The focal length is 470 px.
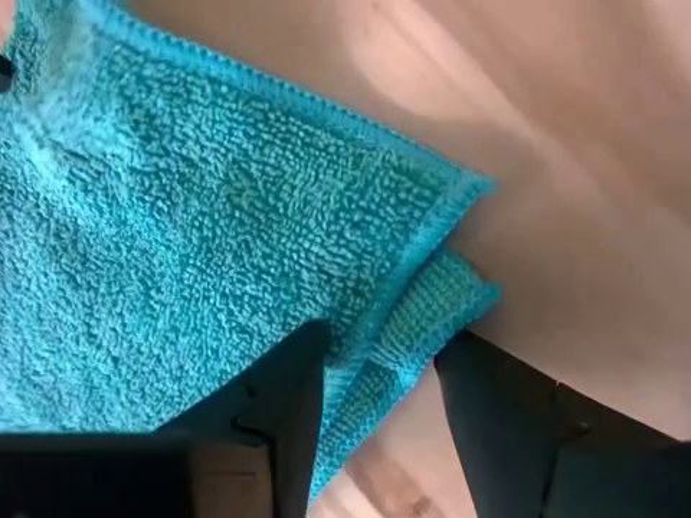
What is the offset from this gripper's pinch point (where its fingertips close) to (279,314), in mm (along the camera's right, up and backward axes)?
(-27, 7, -3)

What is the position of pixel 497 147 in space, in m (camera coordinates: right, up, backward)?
(0.028, 0.021, -0.087)

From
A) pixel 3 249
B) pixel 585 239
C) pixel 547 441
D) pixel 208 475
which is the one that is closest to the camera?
pixel 208 475

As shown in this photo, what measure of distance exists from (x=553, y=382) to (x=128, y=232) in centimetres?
10.7

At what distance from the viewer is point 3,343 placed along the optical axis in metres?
0.150

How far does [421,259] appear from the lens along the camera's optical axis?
97 mm

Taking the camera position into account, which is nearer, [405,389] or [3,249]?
[405,389]

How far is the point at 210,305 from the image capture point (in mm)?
119

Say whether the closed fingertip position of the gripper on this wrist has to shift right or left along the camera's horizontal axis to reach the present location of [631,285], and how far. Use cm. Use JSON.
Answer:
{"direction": "right", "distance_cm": 4.1}

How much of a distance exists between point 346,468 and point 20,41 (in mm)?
141

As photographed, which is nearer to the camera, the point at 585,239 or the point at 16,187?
the point at 585,239

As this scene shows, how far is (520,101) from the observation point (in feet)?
0.274

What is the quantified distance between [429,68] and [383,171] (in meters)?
0.022

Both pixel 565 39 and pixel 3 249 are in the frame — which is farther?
pixel 3 249

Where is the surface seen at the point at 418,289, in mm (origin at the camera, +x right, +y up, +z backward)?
(15, -7, -99)

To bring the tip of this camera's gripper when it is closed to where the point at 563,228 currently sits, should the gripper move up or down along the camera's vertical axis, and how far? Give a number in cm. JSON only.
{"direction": "up", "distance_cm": 2.6}

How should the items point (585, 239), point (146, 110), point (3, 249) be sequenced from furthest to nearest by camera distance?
1. point (3, 249)
2. point (146, 110)
3. point (585, 239)

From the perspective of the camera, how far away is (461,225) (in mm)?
92

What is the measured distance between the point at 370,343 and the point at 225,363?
0.135 feet

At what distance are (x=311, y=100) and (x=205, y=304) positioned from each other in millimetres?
57

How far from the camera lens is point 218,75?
10.6 centimetres

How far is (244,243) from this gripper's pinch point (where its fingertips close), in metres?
0.043

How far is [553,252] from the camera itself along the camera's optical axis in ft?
0.285

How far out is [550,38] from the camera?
0.261 ft

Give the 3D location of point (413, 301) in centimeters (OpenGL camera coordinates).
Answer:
(1.5, -0.9, -9.9)

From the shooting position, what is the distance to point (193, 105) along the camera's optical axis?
0.109 meters
